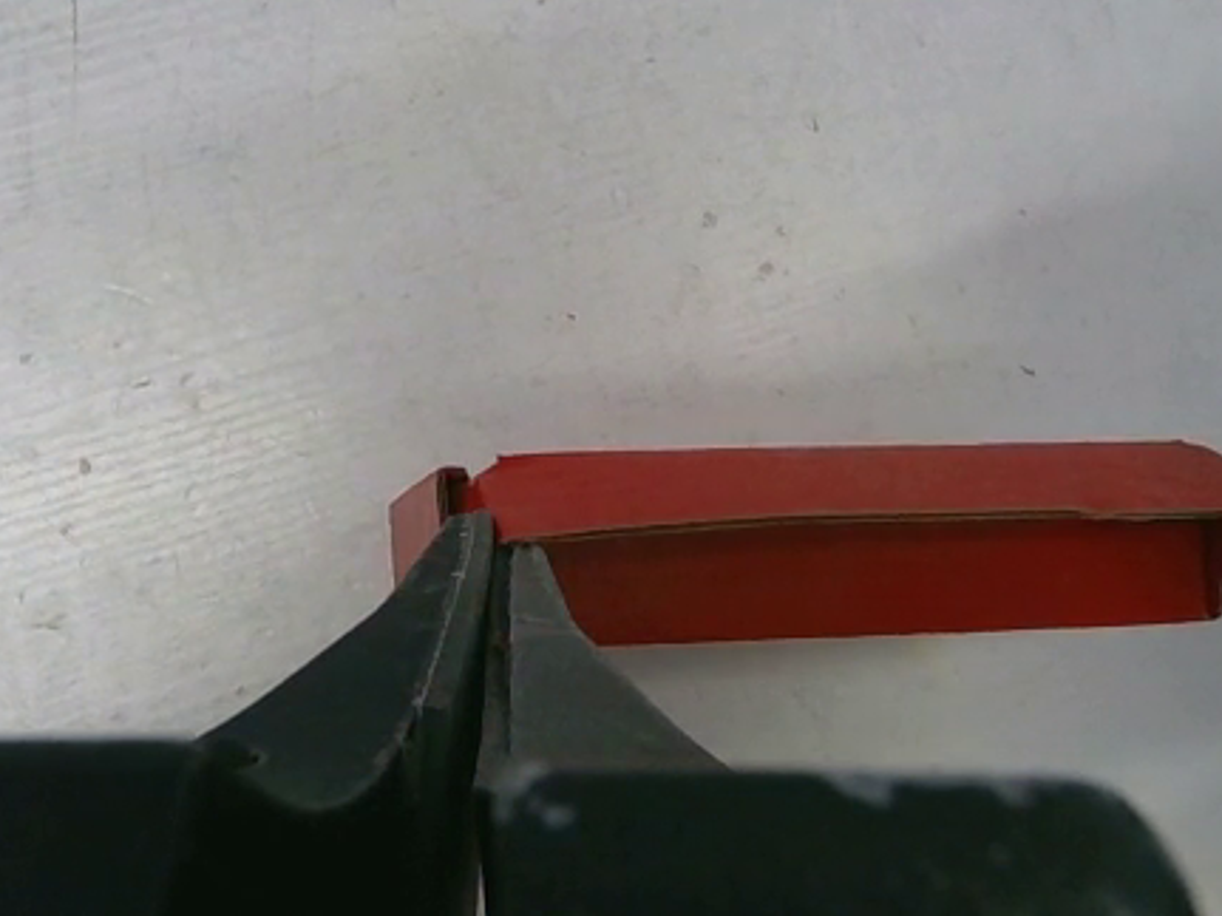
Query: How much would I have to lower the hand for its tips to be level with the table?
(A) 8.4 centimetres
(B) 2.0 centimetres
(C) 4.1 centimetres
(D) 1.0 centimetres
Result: (A) 8.4 centimetres
